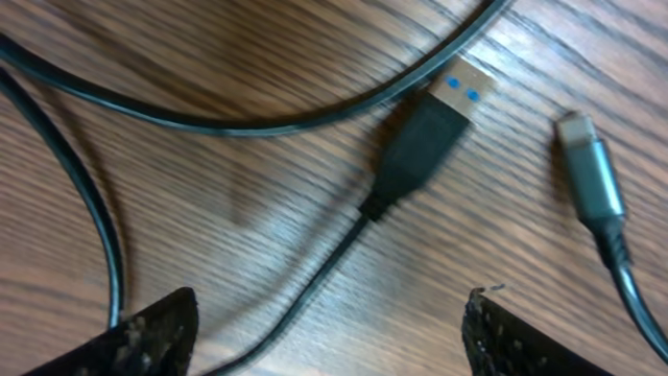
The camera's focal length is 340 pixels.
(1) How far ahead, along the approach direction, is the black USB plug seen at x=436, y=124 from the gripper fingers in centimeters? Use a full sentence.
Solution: Looking down the gripper's axis, the fingertips are behind the black USB plug seen at x=436, y=124 by 1.6 centimeters.
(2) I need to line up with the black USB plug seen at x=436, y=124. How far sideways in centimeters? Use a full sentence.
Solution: The left/right displacement of the black USB plug seen at x=436, y=124 relative to the tool tip is 2.7 centimeters right.
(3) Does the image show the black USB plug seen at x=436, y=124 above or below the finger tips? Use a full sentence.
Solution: The black USB plug seen at x=436, y=124 appears above the finger tips in the image.
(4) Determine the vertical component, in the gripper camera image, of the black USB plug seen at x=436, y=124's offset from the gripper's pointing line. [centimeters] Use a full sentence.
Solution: In the gripper's frame, the black USB plug seen at x=436, y=124 sits relative to its pointing line, up or down, at 4.8 centimeters up.
